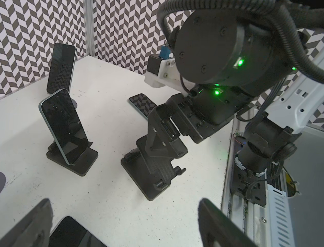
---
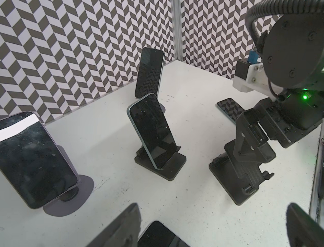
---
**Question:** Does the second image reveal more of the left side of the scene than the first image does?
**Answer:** yes

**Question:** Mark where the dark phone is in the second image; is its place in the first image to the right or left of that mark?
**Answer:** left

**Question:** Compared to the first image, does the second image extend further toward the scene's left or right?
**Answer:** left

